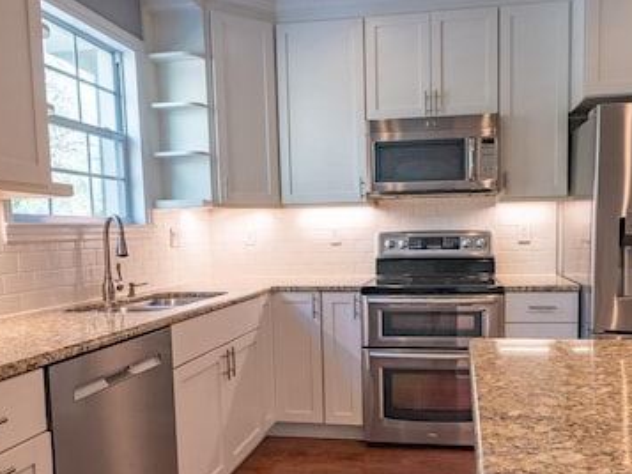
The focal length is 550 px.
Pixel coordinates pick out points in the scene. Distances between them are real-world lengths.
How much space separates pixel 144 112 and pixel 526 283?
2209 mm

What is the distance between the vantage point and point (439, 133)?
3.02m

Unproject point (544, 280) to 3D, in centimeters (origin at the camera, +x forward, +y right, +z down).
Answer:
(295, 129, 25)

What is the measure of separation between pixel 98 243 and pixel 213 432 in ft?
3.35

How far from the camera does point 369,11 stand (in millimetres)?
3184

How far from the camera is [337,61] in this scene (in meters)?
3.23

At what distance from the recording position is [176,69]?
3.16 metres

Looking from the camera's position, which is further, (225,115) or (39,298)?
(225,115)

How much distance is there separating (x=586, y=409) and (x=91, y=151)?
8.43ft

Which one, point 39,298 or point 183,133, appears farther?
point 183,133

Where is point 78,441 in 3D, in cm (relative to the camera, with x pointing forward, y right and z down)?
(153, -64, 56)

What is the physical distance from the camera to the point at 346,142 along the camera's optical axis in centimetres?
323

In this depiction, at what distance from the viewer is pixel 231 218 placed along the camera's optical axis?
3.66 metres

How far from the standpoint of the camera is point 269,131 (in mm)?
3303

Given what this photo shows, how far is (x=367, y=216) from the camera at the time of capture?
3.45 meters

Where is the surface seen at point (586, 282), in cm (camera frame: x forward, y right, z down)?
(251, 131, 22)

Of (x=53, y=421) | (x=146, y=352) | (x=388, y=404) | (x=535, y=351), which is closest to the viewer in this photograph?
(x=535, y=351)

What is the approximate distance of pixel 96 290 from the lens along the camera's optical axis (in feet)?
8.49

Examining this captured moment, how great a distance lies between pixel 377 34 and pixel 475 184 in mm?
1023

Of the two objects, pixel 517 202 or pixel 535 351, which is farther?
pixel 517 202

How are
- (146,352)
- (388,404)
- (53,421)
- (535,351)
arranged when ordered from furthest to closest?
(388,404) → (146,352) → (53,421) → (535,351)

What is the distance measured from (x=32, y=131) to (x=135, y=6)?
144cm

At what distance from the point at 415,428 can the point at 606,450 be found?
231 cm
